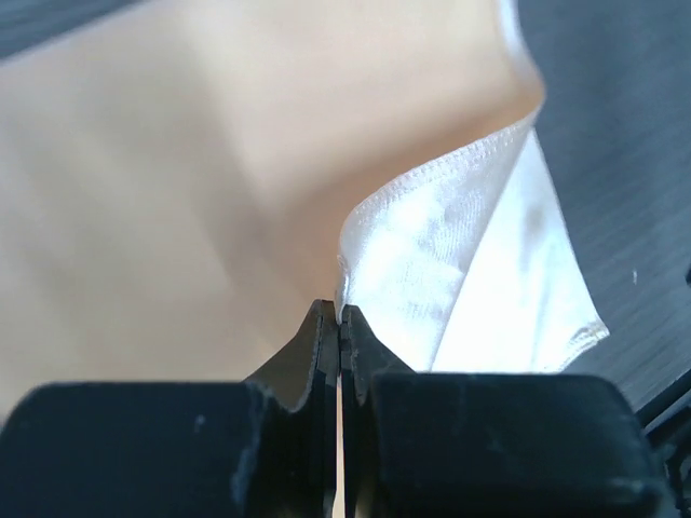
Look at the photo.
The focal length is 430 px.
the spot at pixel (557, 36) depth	20.4cm
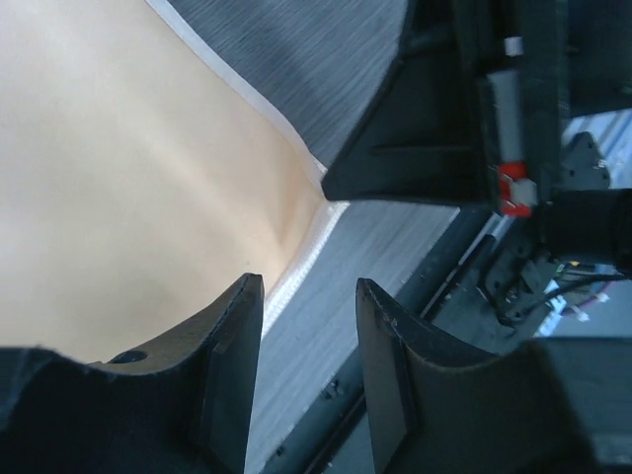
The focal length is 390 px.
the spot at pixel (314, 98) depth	24.8cm
